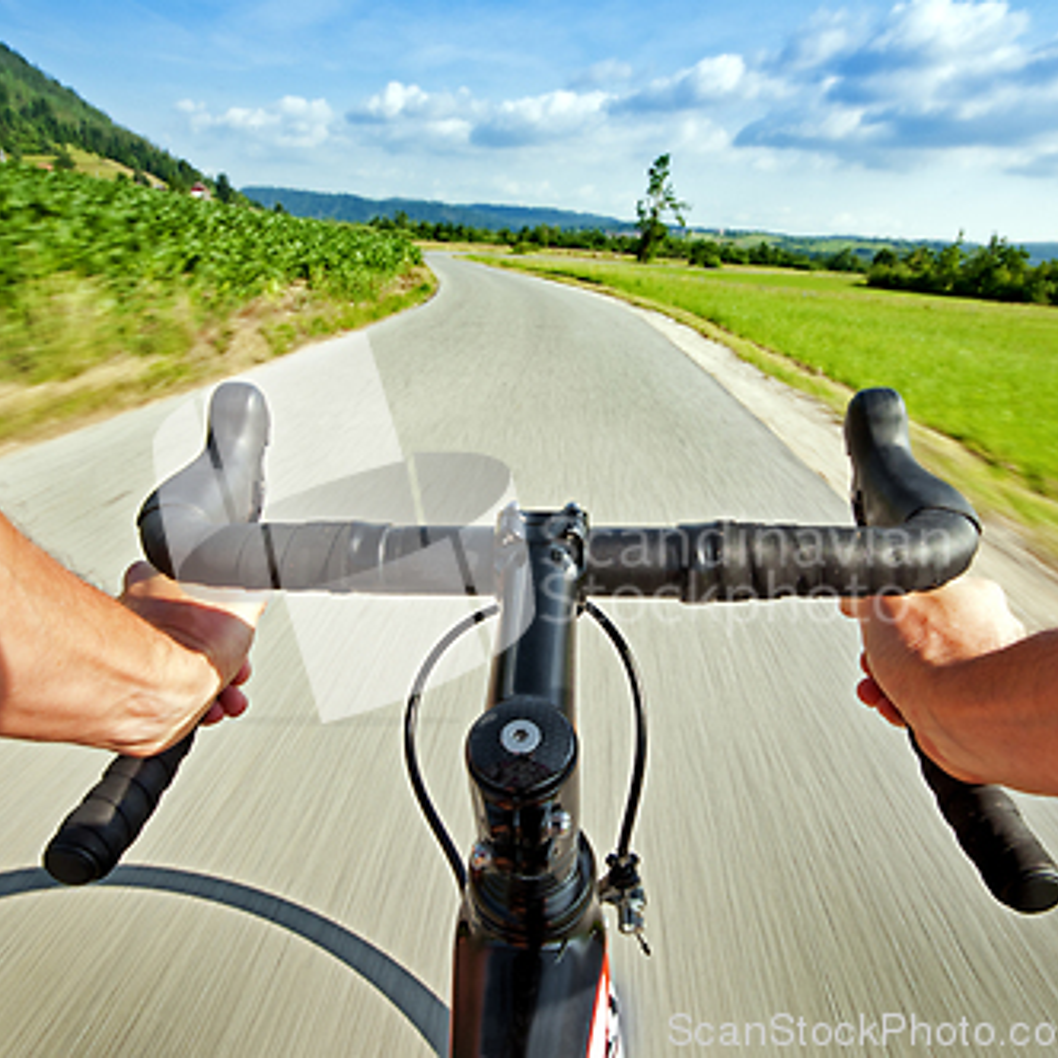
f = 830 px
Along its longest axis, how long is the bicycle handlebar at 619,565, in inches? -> About 15.7 in.
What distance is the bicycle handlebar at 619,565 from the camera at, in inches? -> About 16.4 in.
